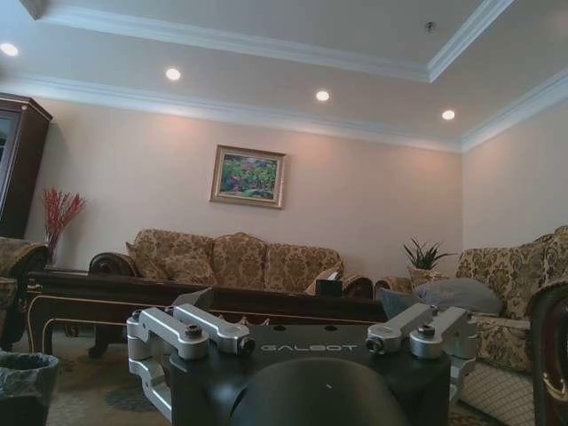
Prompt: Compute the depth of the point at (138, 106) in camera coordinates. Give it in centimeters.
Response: 384.1cm, roughly.

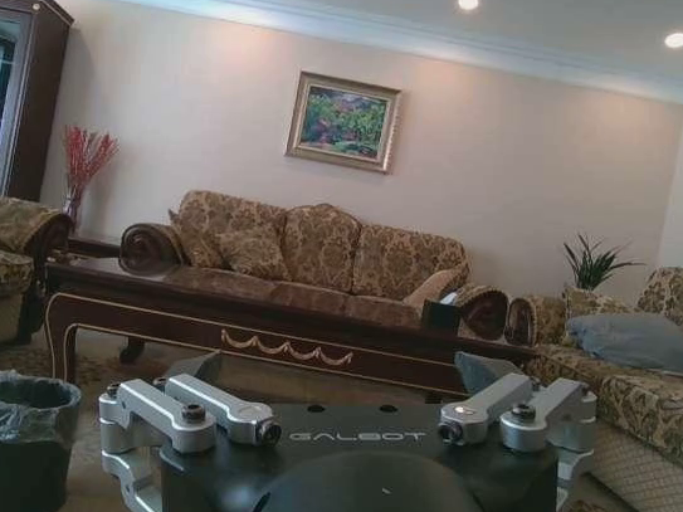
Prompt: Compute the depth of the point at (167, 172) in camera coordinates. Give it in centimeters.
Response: 364.1cm, roughly.

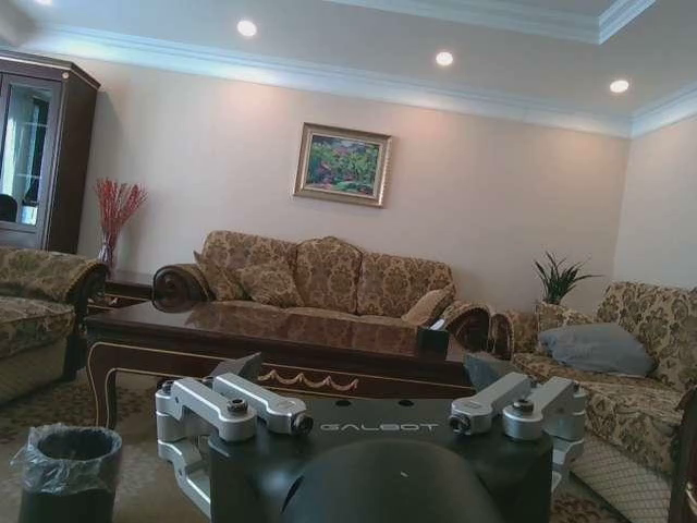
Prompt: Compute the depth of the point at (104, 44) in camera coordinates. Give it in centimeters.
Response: 361.5cm, roughly.

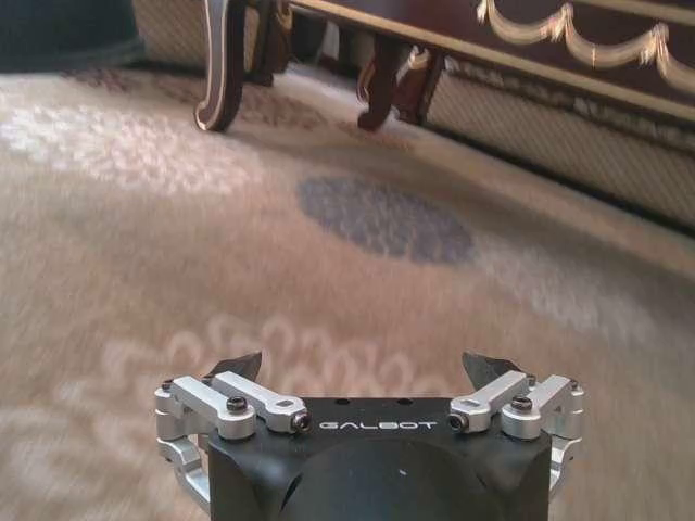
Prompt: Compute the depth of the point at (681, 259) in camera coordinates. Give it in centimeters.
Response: 115.5cm, roughly.

